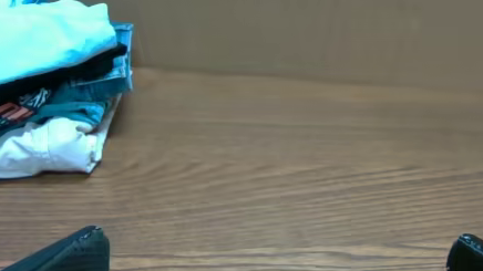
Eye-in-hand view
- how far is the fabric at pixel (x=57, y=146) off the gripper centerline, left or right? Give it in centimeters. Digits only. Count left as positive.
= +20.2
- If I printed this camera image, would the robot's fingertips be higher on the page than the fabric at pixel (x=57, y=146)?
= no
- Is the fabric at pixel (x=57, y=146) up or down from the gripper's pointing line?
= down
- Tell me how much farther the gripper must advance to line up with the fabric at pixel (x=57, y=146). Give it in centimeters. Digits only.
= 20.7
